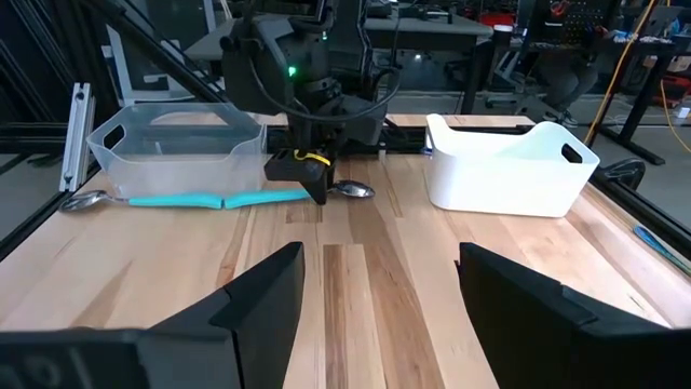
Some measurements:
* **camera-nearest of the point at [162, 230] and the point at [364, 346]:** the point at [364, 346]
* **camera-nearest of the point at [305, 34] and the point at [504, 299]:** the point at [504, 299]
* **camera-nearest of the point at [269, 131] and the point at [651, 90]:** the point at [269, 131]
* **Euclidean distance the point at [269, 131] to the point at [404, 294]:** 37.7 cm
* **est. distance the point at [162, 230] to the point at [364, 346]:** 26.0 cm
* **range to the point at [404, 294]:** 33.0 cm
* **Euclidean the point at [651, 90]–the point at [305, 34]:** 328.1 cm
